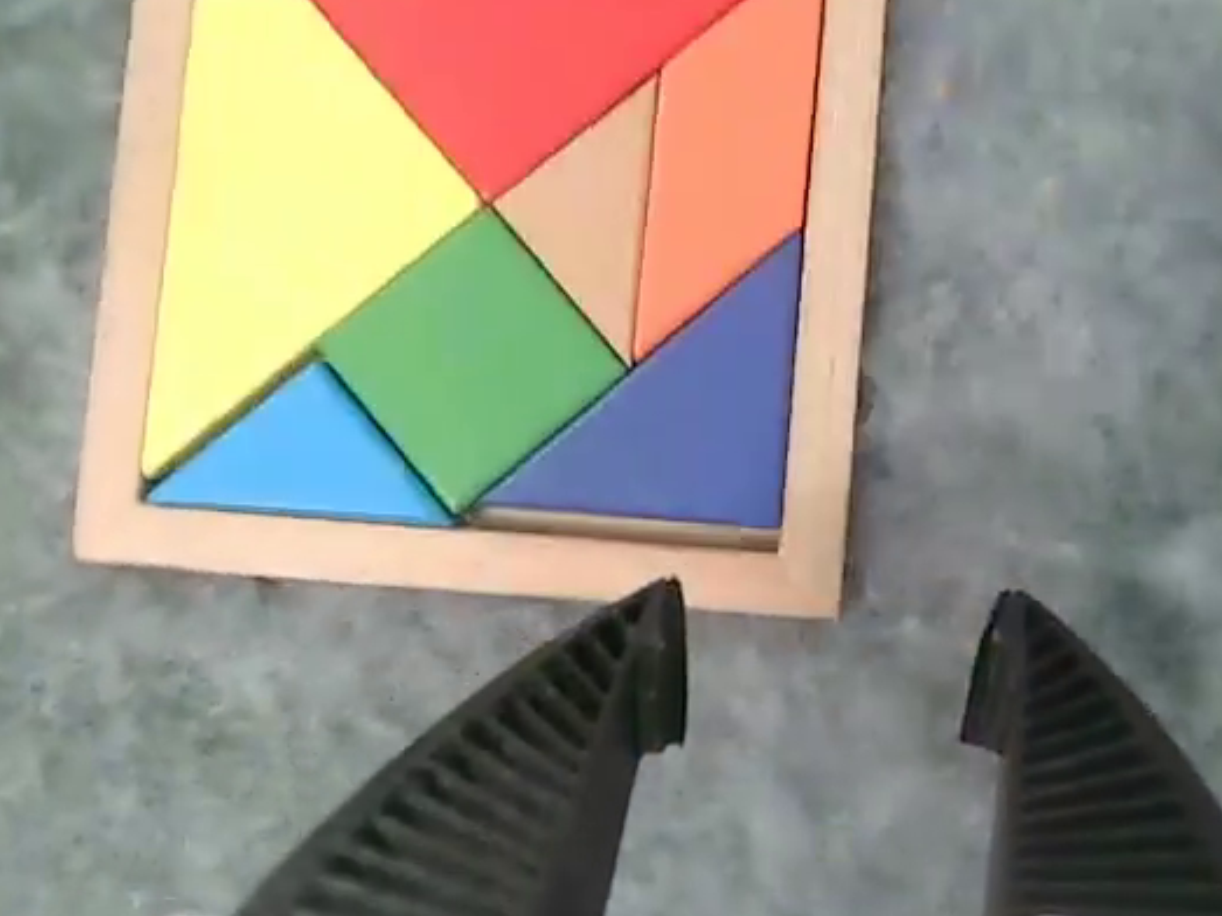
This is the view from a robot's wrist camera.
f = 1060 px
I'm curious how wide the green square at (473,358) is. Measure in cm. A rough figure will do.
Maybe 3 cm.
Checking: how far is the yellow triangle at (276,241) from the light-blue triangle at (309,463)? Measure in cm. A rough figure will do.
Approximately 4 cm.
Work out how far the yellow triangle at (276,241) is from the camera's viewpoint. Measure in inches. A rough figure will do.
Approximately 7 in.
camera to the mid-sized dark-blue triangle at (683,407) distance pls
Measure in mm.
It's 169 mm away.
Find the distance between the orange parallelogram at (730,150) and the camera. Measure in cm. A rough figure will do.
Roughly 17 cm from the viewpoint.
